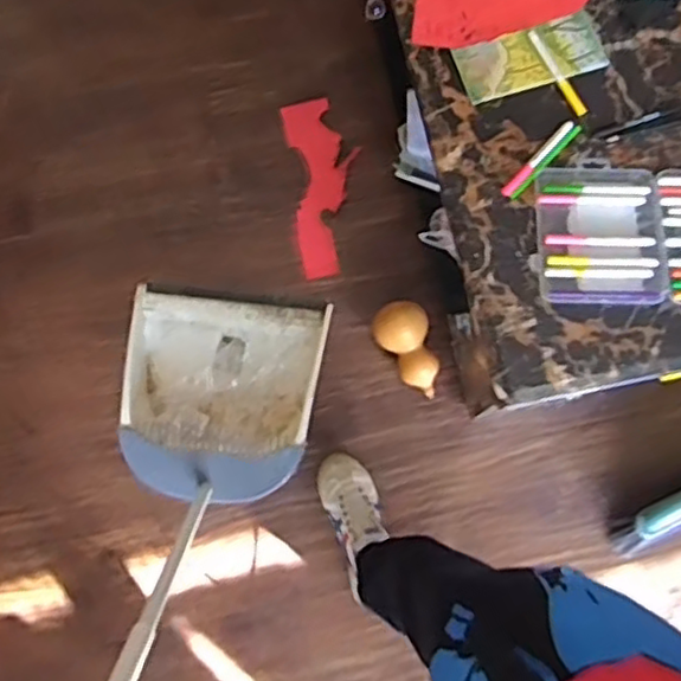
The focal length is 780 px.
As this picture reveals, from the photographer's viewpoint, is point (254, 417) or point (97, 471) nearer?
point (254, 417)

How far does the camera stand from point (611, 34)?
109.4 centimetres

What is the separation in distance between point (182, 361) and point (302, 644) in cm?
60.2

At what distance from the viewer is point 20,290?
1.517m

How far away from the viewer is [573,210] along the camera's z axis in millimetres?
1041

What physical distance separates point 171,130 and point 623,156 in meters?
0.958

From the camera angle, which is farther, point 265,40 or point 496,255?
point 265,40

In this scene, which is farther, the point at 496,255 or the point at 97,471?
the point at 97,471

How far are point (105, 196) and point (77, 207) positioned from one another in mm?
61

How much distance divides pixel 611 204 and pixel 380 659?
846 mm

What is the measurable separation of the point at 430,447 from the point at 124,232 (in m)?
0.744

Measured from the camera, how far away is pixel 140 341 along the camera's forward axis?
1.051 m

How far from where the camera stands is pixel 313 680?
139.1cm

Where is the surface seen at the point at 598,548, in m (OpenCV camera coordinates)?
(0.450, 0.355, 1.407)

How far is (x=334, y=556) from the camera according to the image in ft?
4.633

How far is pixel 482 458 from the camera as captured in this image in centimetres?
141.8

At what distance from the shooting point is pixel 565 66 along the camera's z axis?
1.080 metres

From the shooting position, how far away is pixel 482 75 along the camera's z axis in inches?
42.90

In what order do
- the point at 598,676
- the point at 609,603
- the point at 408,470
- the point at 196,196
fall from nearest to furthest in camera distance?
the point at 598,676 < the point at 609,603 < the point at 408,470 < the point at 196,196

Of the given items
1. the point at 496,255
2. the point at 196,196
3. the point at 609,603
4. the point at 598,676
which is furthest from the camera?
the point at 196,196

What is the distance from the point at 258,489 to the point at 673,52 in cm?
84.8

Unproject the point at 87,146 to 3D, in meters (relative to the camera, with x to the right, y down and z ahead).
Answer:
(-0.532, -0.409, 1.608)

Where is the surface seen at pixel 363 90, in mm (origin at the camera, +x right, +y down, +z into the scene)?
(45, -502, 1505)
